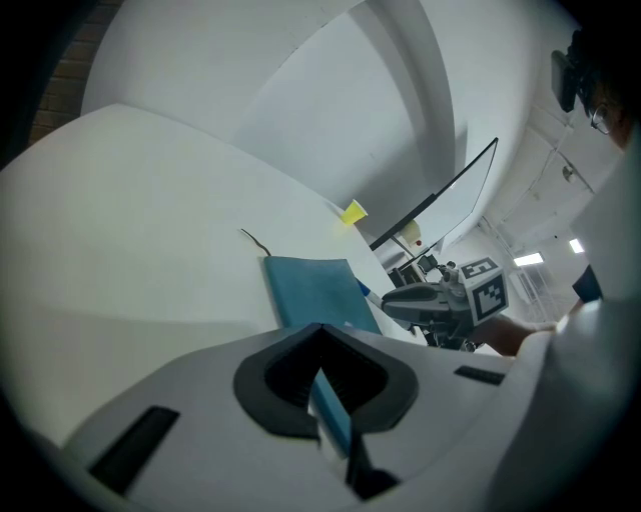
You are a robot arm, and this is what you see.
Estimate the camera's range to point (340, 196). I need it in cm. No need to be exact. 83 cm
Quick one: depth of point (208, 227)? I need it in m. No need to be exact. 0.13 m
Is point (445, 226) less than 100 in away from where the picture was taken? yes
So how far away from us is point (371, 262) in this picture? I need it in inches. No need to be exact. 18 in
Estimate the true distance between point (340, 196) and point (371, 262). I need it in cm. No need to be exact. 51 cm
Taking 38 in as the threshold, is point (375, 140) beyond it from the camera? no
